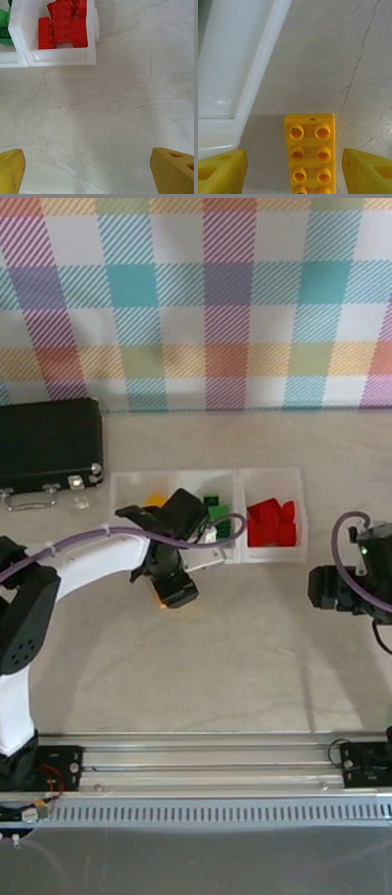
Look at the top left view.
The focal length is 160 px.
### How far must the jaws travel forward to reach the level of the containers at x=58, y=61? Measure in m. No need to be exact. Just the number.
0.19

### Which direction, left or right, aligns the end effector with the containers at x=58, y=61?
left

